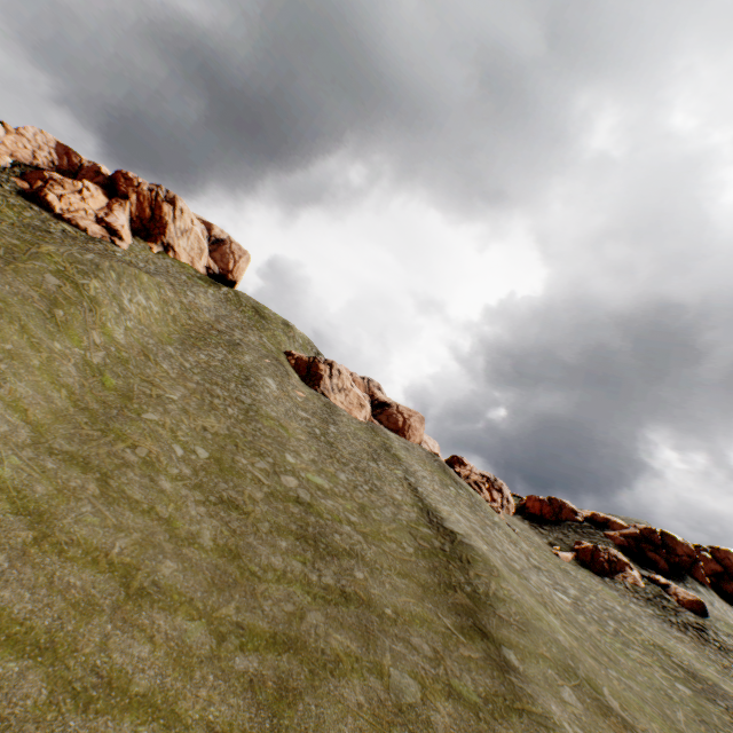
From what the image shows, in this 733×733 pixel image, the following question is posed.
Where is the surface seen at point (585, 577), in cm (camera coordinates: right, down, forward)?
(2384, 2297, 3984)

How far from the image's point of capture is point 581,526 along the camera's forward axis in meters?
54.2

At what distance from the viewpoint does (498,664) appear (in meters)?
15.3

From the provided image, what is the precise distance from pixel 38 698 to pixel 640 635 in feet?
129

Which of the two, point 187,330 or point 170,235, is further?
point 170,235

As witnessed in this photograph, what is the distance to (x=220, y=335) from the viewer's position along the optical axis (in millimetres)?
44812

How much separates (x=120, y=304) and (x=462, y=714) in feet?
103

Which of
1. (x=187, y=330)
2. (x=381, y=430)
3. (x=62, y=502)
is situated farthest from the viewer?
(x=381, y=430)

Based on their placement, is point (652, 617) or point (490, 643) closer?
point (490, 643)

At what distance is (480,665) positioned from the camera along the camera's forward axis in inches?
587

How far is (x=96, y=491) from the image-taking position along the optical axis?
1364 cm

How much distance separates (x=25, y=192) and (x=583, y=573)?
8304 centimetres

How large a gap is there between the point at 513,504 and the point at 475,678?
48.1m

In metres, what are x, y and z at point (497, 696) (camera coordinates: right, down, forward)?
(4.89, 12.31, 13.66)

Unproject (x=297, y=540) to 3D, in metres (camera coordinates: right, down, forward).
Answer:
(-3.42, 8.57, 18.09)

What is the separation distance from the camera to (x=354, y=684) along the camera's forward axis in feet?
38.5

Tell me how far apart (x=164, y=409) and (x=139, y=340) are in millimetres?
8155

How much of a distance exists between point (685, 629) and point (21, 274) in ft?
197

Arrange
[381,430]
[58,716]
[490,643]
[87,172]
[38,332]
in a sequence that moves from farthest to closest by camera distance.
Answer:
1. [87,172]
2. [381,430]
3. [38,332]
4. [490,643]
5. [58,716]

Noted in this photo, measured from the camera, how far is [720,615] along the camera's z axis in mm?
39906

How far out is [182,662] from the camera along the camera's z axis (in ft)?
32.6

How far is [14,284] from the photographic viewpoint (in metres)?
19.6

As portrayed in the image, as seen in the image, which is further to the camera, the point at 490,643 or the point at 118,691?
the point at 490,643
